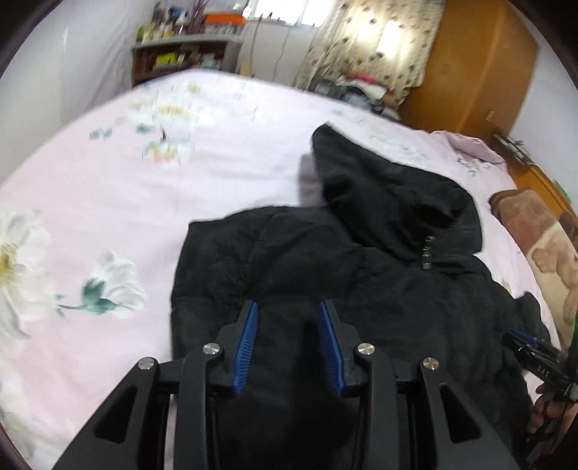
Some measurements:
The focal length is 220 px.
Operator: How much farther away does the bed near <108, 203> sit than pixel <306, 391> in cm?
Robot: 5.3 centimeters
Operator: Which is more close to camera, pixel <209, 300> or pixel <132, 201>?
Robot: pixel <209, 300>
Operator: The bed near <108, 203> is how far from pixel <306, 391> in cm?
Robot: 22.5 centimeters
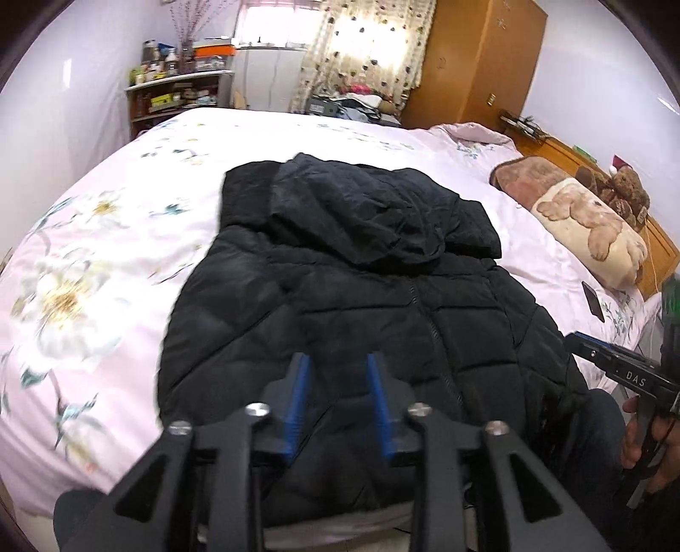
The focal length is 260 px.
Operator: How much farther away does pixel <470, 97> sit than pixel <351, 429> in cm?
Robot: 94.7 centimeters
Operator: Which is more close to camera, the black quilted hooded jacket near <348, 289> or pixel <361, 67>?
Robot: the black quilted hooded jacket near <348, 289>
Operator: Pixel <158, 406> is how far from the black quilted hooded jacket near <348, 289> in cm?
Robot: 21.0 centimeters
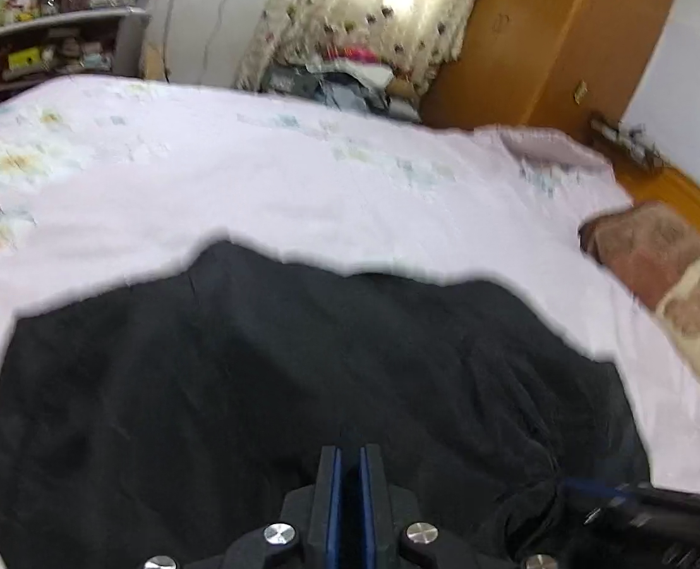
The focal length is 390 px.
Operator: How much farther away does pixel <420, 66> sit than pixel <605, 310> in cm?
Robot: 116.2 centimeters
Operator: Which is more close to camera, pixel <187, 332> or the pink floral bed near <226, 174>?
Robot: pixel <187, 332>
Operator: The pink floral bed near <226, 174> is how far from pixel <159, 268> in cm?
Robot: 22.5 centimeters
